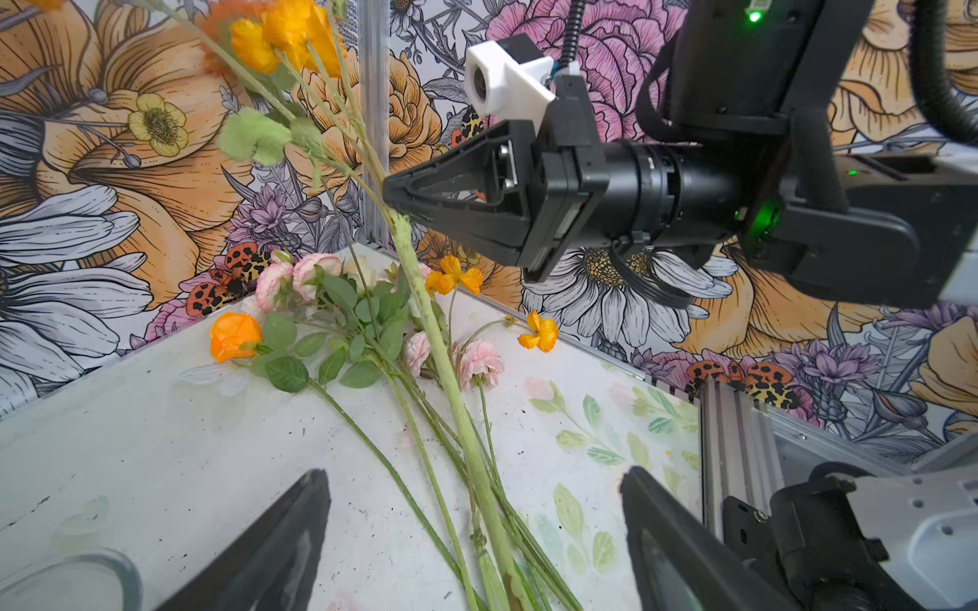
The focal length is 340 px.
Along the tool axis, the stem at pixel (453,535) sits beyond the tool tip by 5.6 inches.
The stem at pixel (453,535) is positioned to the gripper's left.
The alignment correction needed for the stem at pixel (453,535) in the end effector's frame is 1.0 inches to the left and 10.6 inches down.
